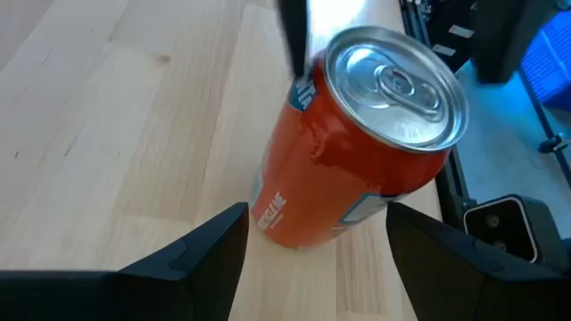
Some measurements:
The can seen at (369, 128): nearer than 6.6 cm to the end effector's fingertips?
yes
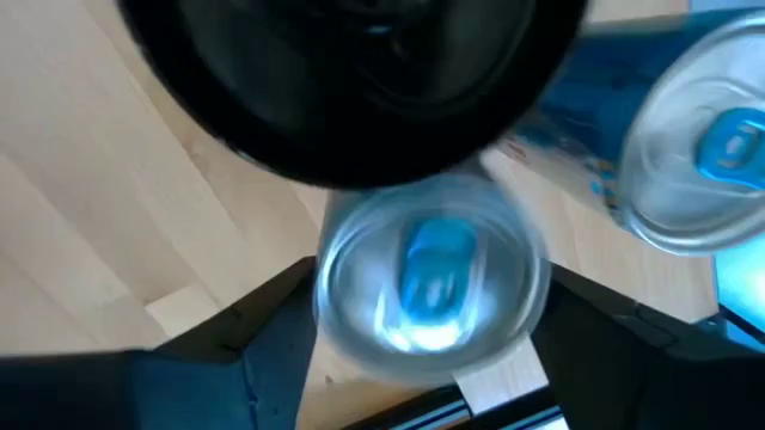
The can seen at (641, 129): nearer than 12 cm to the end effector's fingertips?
yes
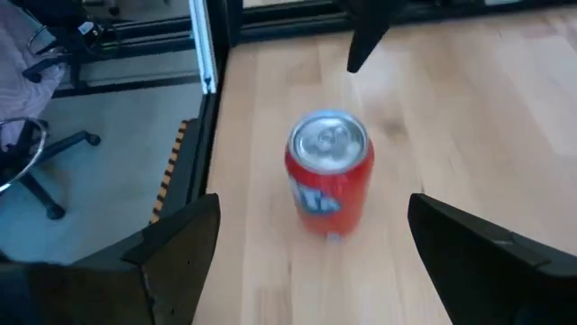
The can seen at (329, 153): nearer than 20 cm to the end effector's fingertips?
yes
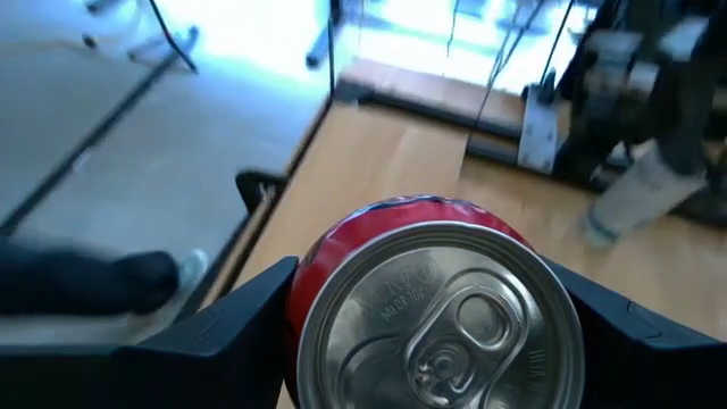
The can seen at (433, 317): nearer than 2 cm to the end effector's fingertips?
no
